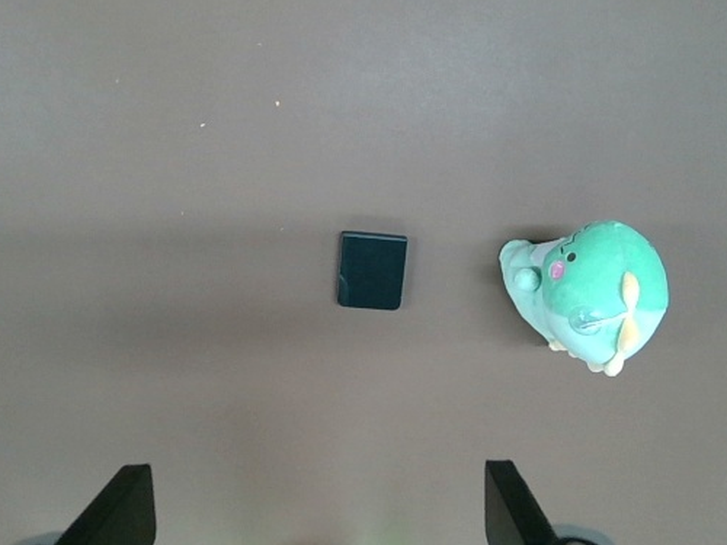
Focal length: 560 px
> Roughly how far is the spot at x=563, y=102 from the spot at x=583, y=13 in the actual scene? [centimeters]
8.9 cm
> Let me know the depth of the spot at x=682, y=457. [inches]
27.3 in
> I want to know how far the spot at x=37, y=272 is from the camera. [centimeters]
62.9 cm
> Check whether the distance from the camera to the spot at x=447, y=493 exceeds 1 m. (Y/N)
N
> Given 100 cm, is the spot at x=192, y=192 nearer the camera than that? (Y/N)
Y
